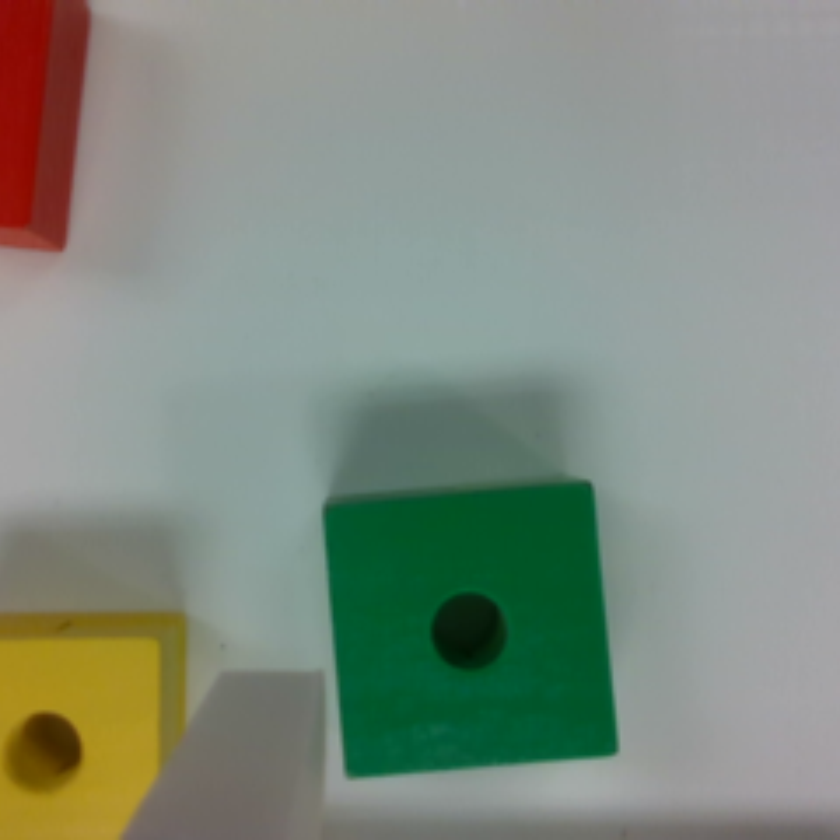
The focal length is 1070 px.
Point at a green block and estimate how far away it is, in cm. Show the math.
Location: (474, 663)
Opposite edges: (458, 492), (482, 764)
Apparent size = sqrt((482 - 458)**2 + (764 - 492)**2) = 273 px
Real size ~ 5.5 cm
Depth = focal length * real size / apparent size = 1070 * 5.5 / 273 = 21.6 cm
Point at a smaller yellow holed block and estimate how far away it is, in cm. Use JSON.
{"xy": [57, 708], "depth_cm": 22.0}
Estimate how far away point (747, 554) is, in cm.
25.0
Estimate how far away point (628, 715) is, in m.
0.25
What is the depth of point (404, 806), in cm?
24.9
